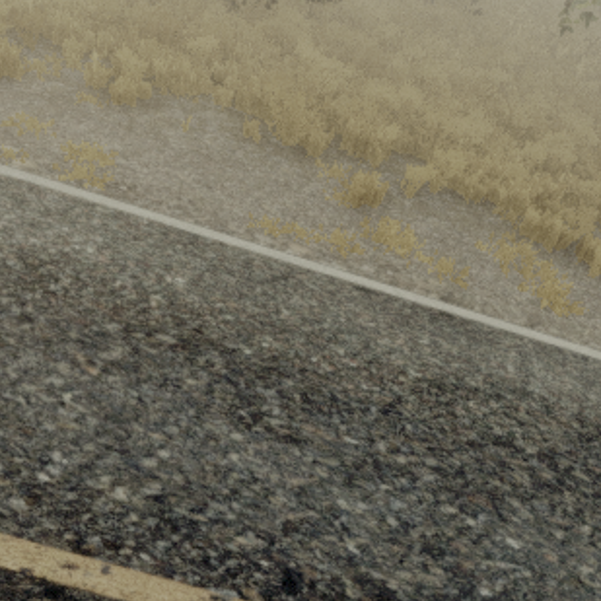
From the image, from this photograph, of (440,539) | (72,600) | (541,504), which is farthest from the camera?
(541,504)

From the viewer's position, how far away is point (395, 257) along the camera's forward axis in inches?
279

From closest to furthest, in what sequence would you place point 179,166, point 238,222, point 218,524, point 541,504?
point 218,524, point 541,504, point 238,222, point 179,166

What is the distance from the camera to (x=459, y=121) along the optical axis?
1006cm

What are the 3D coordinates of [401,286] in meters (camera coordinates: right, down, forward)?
(1.05, -0.12, 6.62)

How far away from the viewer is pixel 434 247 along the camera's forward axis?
7508 millimetres

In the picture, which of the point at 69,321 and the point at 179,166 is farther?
the point at 179,166

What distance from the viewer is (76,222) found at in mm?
5587

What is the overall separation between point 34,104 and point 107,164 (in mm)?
1415

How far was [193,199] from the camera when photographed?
6.79 meters

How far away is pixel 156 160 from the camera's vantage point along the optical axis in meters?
7.19

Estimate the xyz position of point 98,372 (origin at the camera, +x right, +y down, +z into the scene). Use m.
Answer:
(-1.42, 0.51, 4.26)

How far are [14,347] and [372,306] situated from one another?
3.19 meters

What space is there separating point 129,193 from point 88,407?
3091mm

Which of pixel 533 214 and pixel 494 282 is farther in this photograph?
pixel 533 214

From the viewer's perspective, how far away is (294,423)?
14.6 ft

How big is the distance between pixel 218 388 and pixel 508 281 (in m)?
4.28

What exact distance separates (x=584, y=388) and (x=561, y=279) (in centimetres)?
217

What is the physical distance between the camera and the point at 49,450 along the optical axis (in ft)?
12.1

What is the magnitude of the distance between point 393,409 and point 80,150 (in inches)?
177

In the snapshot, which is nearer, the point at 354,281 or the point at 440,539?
the point at 440,539

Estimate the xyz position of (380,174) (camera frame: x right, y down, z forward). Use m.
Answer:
(0.97, -1.52, 7.89)

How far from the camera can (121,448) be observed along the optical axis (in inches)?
151
